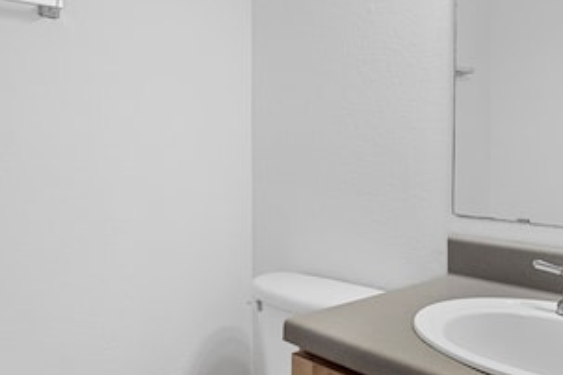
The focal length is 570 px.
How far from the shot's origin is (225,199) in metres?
1.98

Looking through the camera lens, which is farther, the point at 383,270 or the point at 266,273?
the point at 266,273

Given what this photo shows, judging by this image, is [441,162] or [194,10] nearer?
[441,162]

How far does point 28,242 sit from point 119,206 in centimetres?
27

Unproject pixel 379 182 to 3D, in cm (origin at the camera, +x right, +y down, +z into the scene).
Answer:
(28, -2, 163)

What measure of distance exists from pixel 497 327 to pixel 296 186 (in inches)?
34.6

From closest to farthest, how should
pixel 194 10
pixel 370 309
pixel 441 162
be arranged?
pixel 370 309
pixel 441 162
pixel 194 10

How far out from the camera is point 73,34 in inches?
62.4

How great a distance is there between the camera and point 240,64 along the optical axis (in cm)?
199

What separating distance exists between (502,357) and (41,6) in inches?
54.4

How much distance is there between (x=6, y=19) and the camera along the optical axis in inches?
57.8

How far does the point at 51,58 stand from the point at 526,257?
1.32m

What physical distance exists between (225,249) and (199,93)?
0.55m

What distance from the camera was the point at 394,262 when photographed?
1604mm

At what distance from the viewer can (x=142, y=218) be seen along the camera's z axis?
5.81ft

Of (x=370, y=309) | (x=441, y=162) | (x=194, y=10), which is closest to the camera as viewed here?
(x=370, y=309)

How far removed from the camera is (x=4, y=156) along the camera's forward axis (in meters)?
1.49

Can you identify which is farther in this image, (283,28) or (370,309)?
(283,28)

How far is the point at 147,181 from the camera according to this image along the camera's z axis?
1.77 meters

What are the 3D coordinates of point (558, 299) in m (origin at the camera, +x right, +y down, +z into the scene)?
(0.58, 0.23, 1.21)

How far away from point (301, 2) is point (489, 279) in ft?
3.35

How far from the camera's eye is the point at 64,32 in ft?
5.14

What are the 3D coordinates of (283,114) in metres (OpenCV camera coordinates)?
(0.01, -0.25, 1.91)
